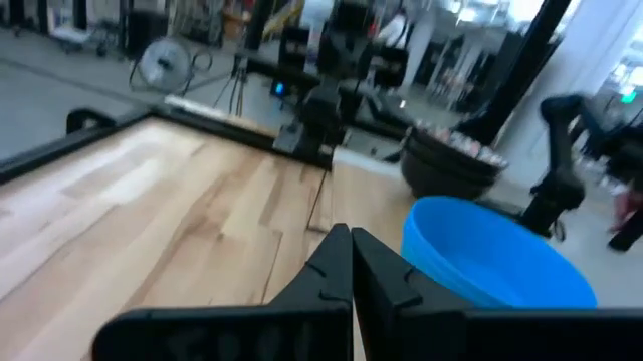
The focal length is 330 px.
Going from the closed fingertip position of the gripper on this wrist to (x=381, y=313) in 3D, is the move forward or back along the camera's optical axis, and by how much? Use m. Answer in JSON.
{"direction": "back", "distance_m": 0.040}

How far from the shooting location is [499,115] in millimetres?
697

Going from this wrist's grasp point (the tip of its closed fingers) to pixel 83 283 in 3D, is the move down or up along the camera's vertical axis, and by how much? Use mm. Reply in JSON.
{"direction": "down", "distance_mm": 80}

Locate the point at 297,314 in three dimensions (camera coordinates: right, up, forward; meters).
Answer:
(-0.003, -0.014, 0.036)

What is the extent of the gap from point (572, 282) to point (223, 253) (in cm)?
35.6

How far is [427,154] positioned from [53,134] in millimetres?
2329

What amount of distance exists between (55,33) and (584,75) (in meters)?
5.37

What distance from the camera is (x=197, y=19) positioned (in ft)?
14.64

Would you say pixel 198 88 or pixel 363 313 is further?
pixel 198 88

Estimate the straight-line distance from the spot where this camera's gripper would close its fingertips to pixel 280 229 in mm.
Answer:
390

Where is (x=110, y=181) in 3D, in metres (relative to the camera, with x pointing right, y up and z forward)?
(-0.305, 0.004, 0.460)

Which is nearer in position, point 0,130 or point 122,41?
point 0,130

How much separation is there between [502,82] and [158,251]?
0.69m

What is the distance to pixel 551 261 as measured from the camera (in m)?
0.25

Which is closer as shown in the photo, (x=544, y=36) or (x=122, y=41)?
(x=544, y=36)

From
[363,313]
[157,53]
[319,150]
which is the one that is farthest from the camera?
[157,53]

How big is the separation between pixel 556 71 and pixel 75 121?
4.20 metres

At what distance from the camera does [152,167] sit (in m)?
0.52

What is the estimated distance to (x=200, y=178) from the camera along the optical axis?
0.54 meters

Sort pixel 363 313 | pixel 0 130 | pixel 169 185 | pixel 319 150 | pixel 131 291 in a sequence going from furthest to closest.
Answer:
pixel 0 130 > pixel 319 150 > pixel 169 185 > pixel 131 291 > pixel 363 313

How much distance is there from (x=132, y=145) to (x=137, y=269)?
0.971 ft

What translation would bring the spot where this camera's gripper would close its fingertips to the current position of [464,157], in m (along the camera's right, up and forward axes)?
(0.140, 0.047, 0.237)

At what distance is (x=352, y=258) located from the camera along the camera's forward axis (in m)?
0.08

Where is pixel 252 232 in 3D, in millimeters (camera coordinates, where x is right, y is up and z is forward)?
(-102, -69, 463)

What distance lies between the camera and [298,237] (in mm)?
489

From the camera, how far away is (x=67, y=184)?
1.398 ft

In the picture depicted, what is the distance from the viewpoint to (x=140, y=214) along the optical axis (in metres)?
0.42
